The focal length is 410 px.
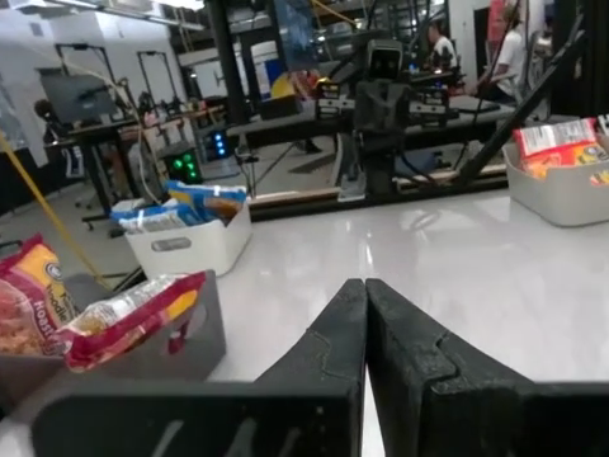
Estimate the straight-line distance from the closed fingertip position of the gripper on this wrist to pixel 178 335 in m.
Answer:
0.27

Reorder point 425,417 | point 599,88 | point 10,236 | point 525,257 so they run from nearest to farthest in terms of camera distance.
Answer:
point 425,417, point 525,257, point 599,88, point 10,236

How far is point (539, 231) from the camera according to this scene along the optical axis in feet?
1.71

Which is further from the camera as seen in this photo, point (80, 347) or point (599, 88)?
point (599, 88)

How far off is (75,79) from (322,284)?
4.20 meters

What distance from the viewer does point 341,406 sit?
0.04 meters

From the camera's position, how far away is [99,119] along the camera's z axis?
399.1 cm

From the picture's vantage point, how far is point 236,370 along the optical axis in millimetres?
388

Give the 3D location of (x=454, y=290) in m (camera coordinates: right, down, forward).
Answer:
(0.163, 0.066, 0.433)

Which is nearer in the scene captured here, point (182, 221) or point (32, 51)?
point (182, 221)

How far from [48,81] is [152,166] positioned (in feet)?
3.90

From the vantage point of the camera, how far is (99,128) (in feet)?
12.99

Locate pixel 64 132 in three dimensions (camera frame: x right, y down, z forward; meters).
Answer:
(-2.181, -0.872, 3.861)

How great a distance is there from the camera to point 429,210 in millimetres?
675

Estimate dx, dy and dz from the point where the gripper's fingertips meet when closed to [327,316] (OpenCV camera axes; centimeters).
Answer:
(-1.2, -0.2, -2.6)

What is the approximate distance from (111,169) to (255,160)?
3568 millimetres

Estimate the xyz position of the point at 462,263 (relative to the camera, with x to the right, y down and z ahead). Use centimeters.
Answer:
(19.1, 4.2, 48.4)

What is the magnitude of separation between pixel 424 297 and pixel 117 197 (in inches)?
173.41

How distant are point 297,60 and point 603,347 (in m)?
1.16

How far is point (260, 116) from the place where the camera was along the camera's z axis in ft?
3.95

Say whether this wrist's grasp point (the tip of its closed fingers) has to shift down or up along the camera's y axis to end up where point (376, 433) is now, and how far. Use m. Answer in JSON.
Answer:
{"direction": "down", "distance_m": 0.124}

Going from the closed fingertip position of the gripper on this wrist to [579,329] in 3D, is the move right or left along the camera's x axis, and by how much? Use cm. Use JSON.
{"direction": "right", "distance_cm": 21.6}

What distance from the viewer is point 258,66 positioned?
124.4cm

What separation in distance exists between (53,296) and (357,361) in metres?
0.41

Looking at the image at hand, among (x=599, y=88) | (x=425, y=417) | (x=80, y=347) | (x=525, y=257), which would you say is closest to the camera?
(x=425, y=417)

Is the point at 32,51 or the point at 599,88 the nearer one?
the point at 599,88

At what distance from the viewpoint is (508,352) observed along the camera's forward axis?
0.33m
